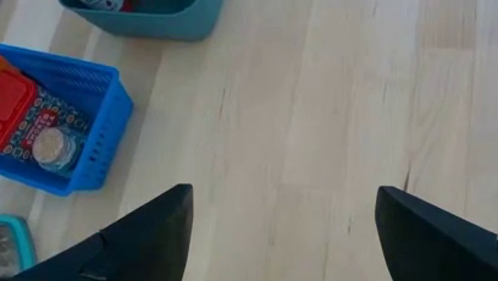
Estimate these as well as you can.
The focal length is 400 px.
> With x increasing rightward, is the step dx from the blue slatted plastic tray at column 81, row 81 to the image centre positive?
Yes.
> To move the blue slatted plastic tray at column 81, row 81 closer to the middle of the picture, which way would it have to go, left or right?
Right.
